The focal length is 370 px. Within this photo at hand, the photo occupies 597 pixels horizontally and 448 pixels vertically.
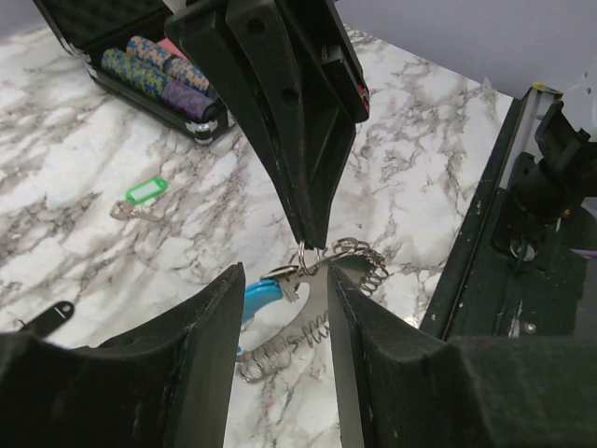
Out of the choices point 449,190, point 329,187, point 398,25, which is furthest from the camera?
point 398,25

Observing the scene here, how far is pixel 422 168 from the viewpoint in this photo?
50.6 cm

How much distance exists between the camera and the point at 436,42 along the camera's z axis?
0.68 metres

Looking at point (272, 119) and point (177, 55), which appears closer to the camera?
point (272, 119)

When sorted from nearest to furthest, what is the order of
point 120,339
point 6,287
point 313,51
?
1. point 120,339
2. point 313,51
3. point 6,287

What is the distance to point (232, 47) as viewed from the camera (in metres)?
0.16

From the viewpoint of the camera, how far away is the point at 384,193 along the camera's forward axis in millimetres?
470

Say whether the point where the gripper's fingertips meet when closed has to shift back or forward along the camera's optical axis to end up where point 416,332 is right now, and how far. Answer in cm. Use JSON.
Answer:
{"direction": "back", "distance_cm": 6.6}

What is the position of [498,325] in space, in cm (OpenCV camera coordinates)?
(21.3, 10.4, 39.0)

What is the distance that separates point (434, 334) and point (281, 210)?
0.22 m

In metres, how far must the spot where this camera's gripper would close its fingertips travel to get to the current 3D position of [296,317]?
0.22

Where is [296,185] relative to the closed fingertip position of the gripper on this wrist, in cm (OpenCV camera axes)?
(0.4, -4.1, 3.9)

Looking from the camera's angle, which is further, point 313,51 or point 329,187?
point 329,187

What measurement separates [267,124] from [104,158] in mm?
347

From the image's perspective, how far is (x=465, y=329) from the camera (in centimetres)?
38.3

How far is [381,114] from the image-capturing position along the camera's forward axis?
561mm

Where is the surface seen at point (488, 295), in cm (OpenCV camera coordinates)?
(21.1, 7.5, 40.8)

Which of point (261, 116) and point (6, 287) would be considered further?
point (6, 287)

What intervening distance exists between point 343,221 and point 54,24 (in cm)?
43.8

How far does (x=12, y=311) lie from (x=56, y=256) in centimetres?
6.2

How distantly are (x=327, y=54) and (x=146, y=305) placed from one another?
11.15 inches

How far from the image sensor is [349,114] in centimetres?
21.4

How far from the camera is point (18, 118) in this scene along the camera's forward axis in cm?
46.0

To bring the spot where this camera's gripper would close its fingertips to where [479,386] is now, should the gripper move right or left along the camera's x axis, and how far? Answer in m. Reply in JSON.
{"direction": "right", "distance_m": 0.022}

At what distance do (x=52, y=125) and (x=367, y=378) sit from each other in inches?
21.26

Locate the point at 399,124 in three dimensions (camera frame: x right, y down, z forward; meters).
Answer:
(0.150, -0.157, 0.552)

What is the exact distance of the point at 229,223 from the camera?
41.5 cm
